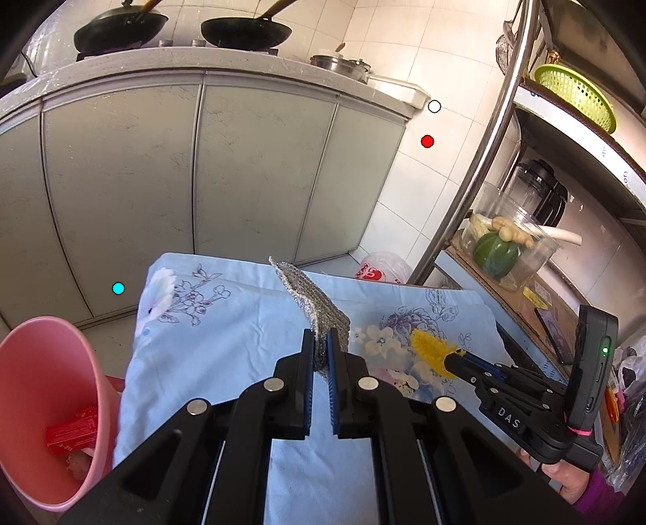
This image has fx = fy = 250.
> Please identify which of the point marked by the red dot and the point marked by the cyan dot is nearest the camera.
The point marked by the cyan dot
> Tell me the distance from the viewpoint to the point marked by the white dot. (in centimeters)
71 cm
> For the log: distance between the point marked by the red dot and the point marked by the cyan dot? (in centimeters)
117 cm
